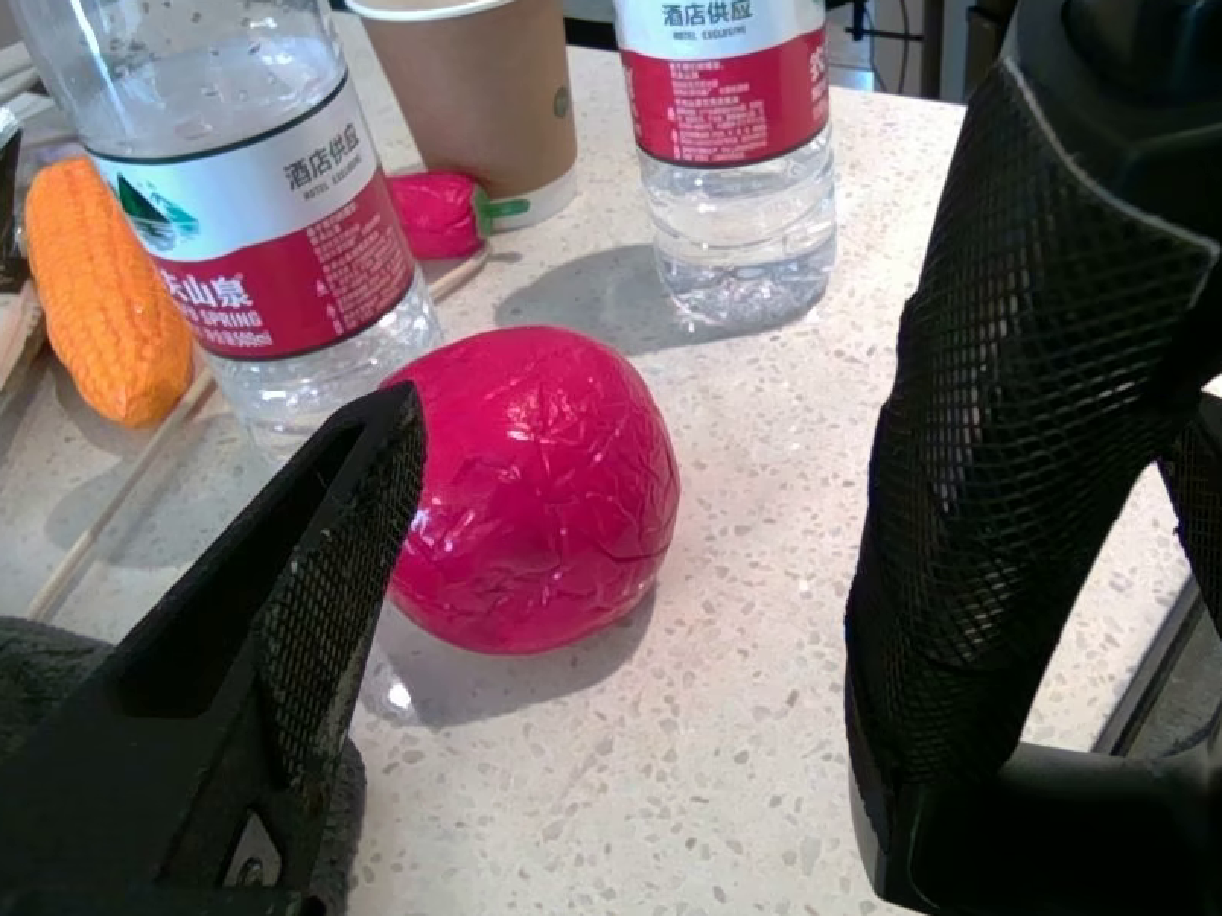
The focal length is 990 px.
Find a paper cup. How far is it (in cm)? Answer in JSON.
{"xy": [475, 52], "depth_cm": 35.2}
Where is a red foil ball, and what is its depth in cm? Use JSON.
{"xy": [536, 487], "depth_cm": 21.2}
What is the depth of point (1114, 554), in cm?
26.0
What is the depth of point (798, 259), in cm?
33.5
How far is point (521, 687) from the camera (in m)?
0.250
